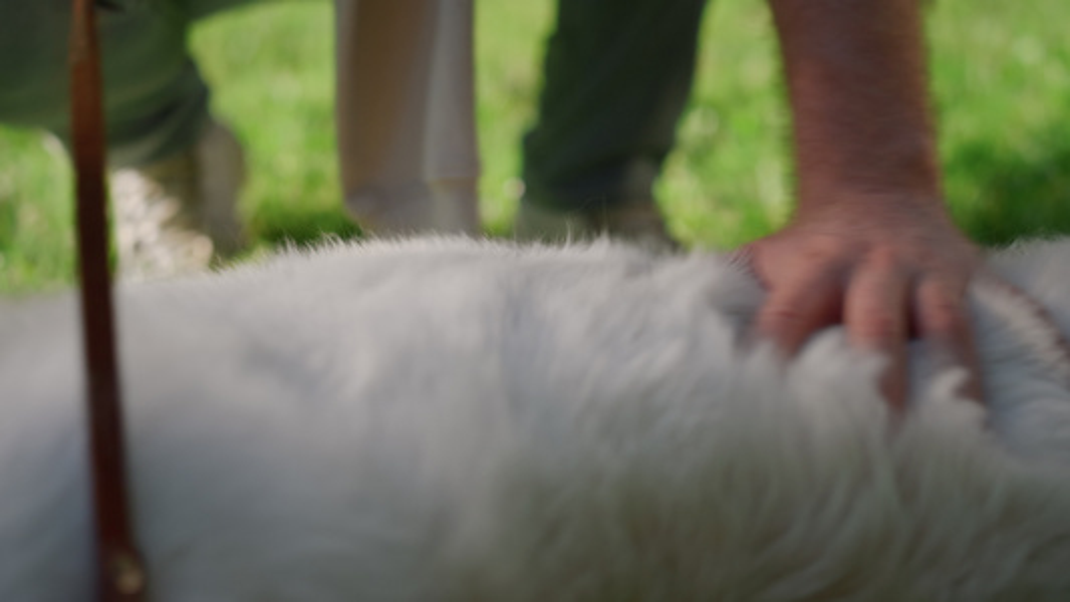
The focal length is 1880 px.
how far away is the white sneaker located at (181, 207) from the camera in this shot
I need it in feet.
4.9

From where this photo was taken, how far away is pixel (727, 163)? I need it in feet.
5.5

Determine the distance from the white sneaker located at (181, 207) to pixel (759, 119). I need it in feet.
2.0

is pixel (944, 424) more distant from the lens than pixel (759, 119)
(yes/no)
No

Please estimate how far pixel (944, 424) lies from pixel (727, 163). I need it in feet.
3.5

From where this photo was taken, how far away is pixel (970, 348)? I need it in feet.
2.2

